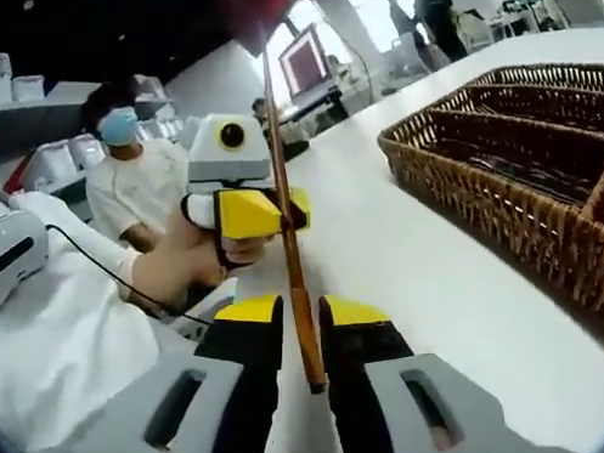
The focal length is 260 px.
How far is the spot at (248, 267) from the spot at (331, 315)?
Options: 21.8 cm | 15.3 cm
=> 21.8 cm
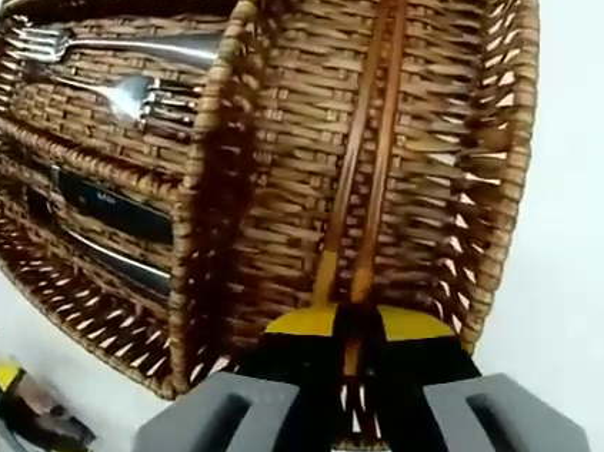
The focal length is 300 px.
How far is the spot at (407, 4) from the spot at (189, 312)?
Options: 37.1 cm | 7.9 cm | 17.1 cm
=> 17.1 cm
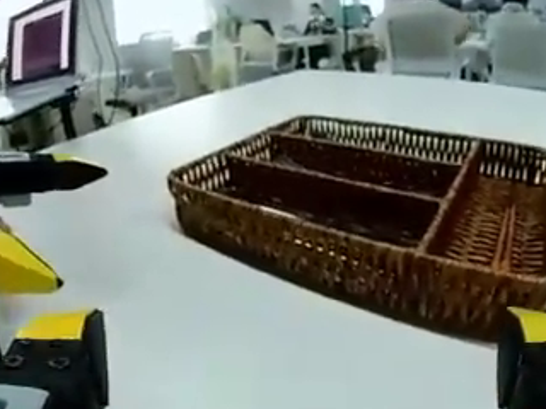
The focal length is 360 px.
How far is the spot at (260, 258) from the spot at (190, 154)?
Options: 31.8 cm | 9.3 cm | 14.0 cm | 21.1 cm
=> 31.8 cm
